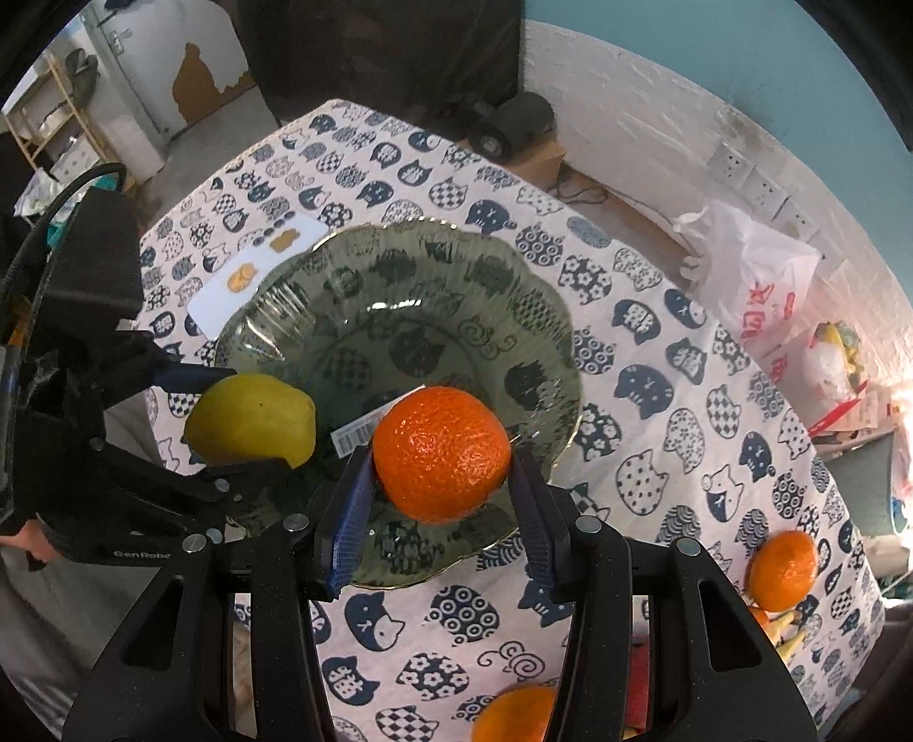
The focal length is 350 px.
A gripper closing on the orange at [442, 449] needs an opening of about 4.3 centimeters.
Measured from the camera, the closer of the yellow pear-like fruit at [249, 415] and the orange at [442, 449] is the orange.
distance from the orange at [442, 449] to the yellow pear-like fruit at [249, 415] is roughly 11.6 centimeters
